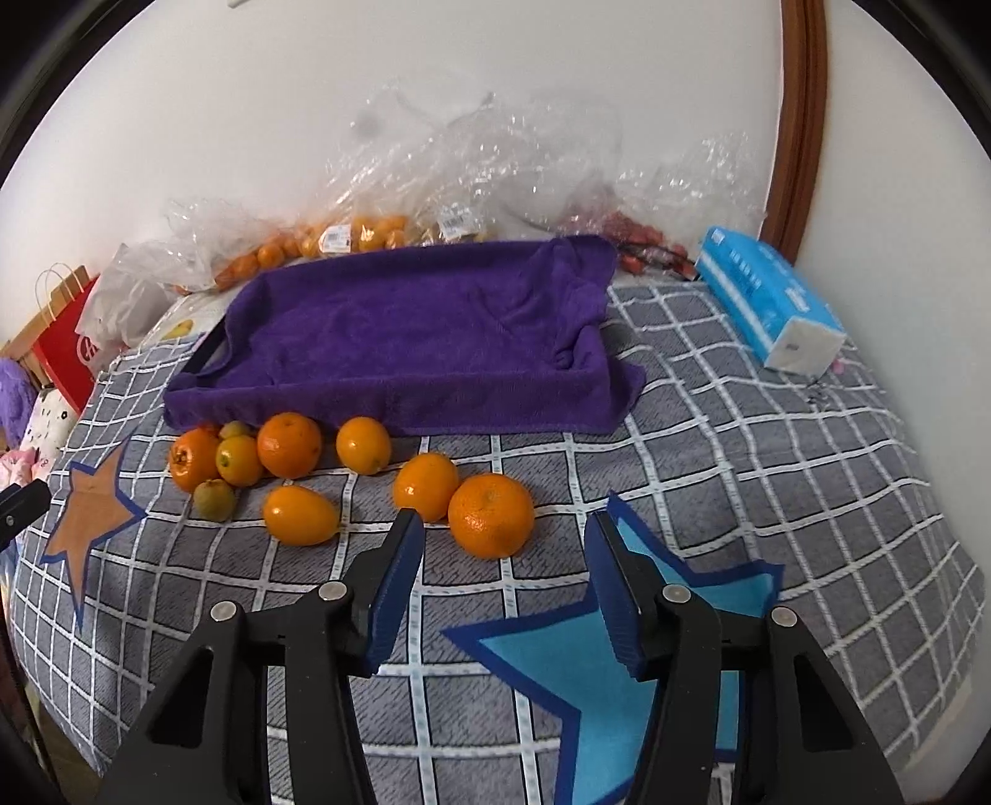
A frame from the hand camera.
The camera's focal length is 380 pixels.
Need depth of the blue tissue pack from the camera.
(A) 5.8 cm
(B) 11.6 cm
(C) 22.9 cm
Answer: (C) 22.9 cm
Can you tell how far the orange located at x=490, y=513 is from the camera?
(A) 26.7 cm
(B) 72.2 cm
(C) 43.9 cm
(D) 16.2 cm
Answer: (D) 16.2 cm
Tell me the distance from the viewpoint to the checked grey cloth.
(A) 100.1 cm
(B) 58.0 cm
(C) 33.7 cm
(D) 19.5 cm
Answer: (D) 19.5 cm
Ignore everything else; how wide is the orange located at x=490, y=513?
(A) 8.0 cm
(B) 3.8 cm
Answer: (B) 3.8 cm
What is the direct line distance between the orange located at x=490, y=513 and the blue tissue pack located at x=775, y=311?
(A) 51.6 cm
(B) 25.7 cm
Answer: (B) 25.7 cm
